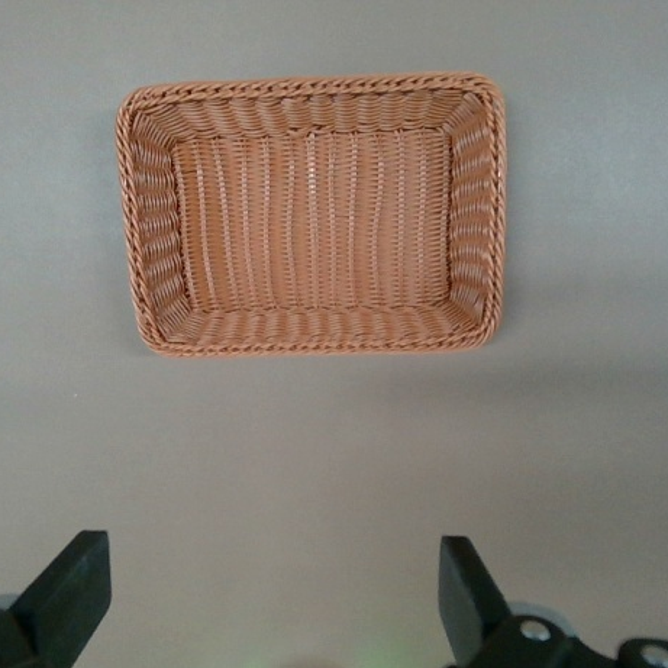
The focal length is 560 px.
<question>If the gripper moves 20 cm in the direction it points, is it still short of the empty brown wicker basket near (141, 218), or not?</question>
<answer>Yes.</answer>
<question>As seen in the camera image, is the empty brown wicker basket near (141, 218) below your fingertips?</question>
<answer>No.</answer>
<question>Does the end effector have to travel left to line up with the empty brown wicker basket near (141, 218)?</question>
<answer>Yes.</answer>
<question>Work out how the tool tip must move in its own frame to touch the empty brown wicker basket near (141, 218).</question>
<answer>Left 14.9 cm / up 15.7 cm / forward 37.1 cm.</answer>
